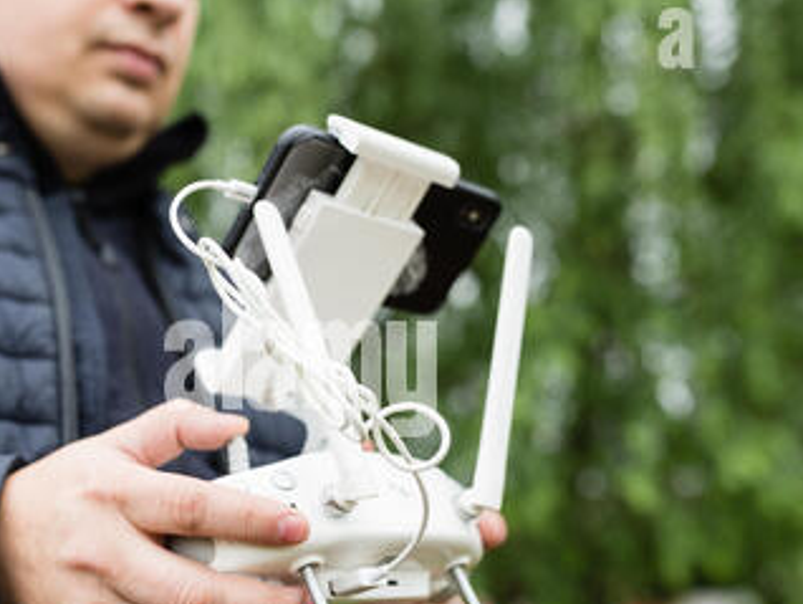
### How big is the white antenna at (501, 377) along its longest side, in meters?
0.143 metres.

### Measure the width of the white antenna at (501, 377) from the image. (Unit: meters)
0.013 metres.

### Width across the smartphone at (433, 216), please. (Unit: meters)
0.078 metres.

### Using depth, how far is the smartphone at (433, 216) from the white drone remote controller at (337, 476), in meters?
0.169 metres.

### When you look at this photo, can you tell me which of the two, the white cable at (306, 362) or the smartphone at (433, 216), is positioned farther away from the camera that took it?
The smartphone.

